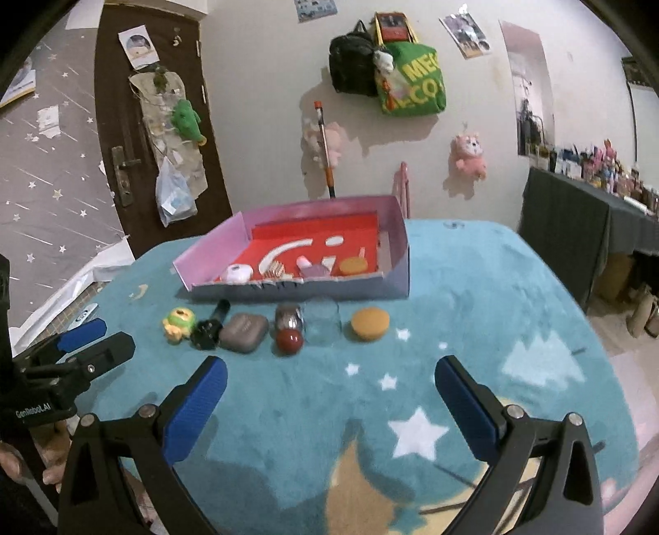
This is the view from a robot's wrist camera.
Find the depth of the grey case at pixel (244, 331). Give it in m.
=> Roughly 0.250 meters.
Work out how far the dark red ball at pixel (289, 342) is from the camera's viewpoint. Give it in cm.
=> Roughly 22.9 centimeters.
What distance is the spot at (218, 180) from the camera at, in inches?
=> Roughly 52.8 inches.
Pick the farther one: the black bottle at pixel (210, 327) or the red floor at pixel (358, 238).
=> The red floor.
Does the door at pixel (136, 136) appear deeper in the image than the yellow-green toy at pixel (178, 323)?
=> Yes.
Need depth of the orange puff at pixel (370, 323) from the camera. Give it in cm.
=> Roughly 23.8 centimeters.
